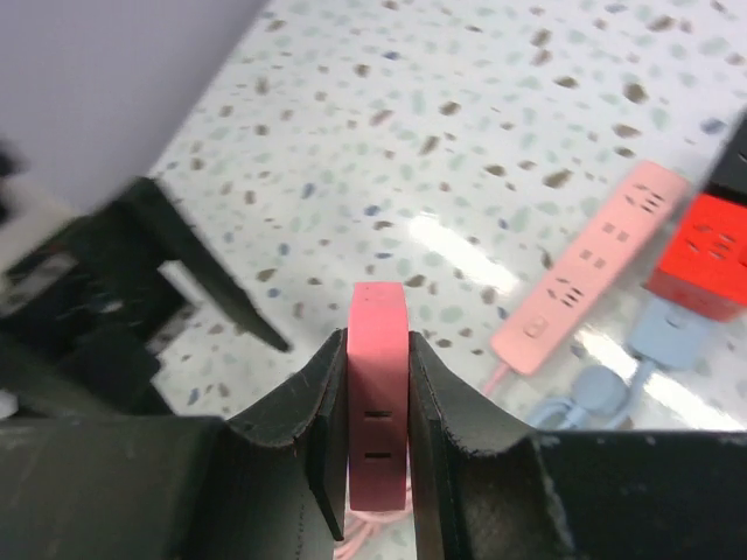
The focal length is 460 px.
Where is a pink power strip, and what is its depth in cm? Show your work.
Position in the image: (642, 203)
Edge pixels: (501, 370), (669, 171)
Apparent span = sqrt((669 - 501)**2 + (370 - 171)**2) = 260 px
Physical span ~ 20.9 cm
Depth = focal length * physical span / apparent span = 460 * 20.9 / 260 = 37.0 cm
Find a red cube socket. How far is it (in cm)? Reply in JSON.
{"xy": [702, 271], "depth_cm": 28.7}
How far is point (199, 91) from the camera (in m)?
0.683
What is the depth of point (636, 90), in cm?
41.3
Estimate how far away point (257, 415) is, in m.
0.081
